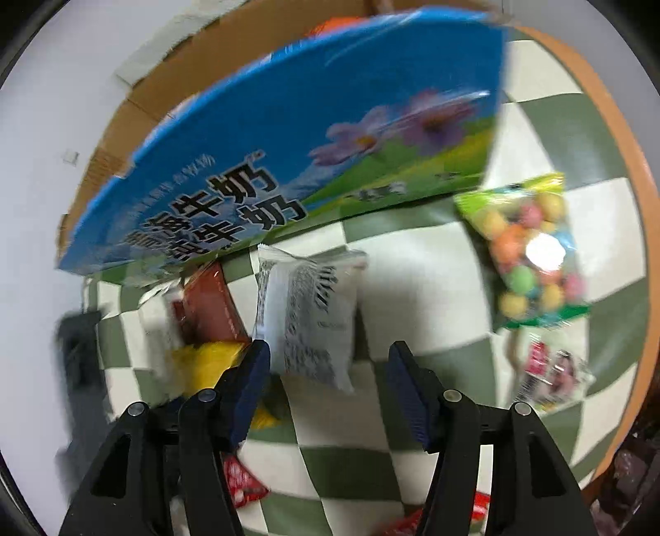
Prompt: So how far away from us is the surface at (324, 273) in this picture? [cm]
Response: Its depth is about 14.8 centimetres.

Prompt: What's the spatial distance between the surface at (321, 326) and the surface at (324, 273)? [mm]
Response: Estimated: 32 millimetres.

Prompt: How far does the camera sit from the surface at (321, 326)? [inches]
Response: It's about 5.9 inches away.

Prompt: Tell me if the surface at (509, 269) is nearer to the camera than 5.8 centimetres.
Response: No

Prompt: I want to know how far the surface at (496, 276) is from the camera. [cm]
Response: I'd say 13.2 centimetres.

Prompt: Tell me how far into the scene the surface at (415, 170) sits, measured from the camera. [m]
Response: Estimated at 0.125 metres.

